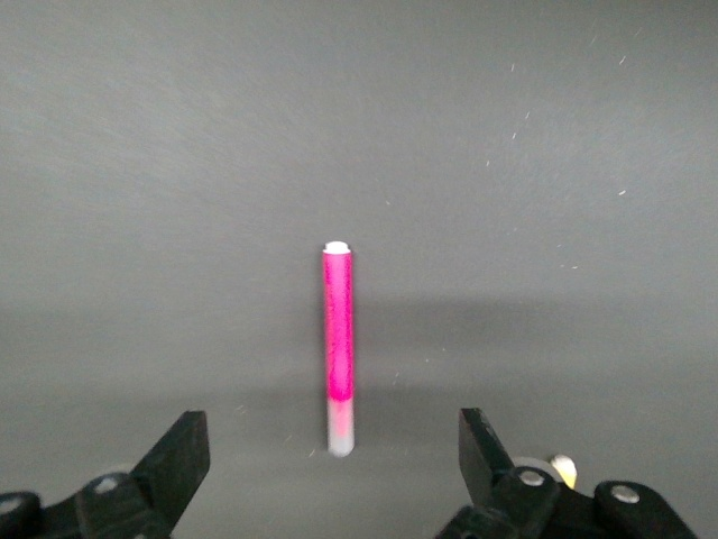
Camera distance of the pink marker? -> About 10.4 inches.
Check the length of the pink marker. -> About 5.6 inches.
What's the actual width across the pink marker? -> About 0.7 inches.
